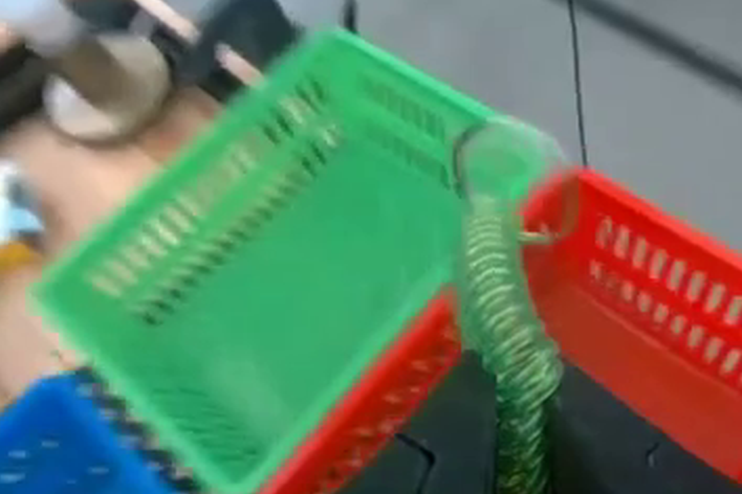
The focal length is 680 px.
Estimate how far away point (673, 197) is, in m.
1.400
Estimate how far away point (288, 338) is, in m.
0.270
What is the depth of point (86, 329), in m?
0.224
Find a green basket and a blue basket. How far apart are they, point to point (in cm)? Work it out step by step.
Green basket: pixel (244, 287), depth ≈ 28.4 cm
Blue basket: pixel (49, 463), depth ≈ 22.3 cm
Difference across the image ≈ 7.3 cm
Depth difference = 28.4 - 22.3 = 6.1 cm
Distance = √(difference across the image² + depth difference²) = √(7.3² + 6.1²) = 9.5 cm
